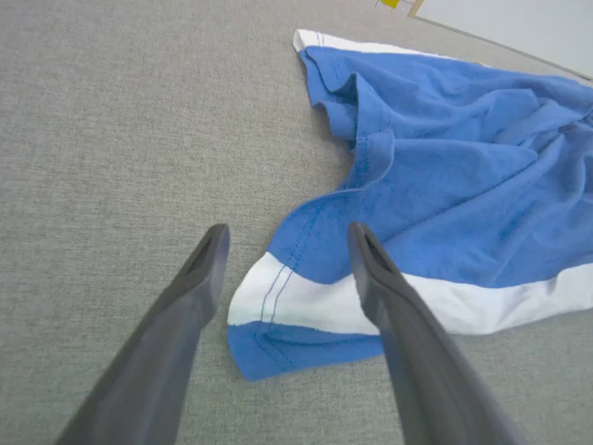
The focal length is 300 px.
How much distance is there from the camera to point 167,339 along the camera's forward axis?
6.7cm

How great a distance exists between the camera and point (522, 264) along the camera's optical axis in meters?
0.187

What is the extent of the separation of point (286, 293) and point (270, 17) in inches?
8.94

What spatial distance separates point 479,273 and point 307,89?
160 mm

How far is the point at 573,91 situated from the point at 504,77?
6.5cm

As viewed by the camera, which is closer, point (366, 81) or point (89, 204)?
point (89, 204)

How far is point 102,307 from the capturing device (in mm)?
123

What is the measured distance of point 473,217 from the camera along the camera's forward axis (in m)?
0.176

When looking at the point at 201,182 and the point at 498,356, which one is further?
the point at 498,356

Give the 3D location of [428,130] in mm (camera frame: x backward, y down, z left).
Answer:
(-197, -60, -85)

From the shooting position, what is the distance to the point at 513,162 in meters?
0.192

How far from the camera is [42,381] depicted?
0.356 ft

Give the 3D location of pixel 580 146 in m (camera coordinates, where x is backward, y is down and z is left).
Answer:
(-0.220, -0.055, -0.205)

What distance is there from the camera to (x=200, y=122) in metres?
0.172

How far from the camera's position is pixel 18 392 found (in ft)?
0.344

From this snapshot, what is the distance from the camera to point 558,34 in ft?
3.459

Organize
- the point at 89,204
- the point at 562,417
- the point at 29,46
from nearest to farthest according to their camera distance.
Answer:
the point at 89,204
the point at 29,46
the point at 562,417

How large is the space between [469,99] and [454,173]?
10.9 cm

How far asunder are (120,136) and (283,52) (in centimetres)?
13.8

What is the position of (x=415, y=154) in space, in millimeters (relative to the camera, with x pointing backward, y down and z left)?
(-176, -39, -68)

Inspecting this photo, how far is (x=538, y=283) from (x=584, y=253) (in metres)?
0.049

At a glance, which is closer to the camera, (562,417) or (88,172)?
(88,172)

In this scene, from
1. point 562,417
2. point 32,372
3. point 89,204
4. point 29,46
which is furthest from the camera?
point 562,417
